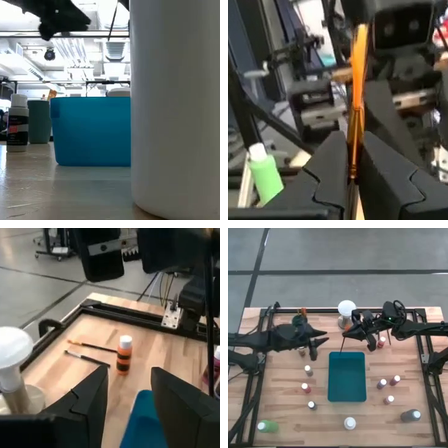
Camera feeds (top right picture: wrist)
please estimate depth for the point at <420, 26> about 21.9 centimeters
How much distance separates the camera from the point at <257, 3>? about 335.2 centimeters
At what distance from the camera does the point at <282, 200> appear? about 6.1 centimeters
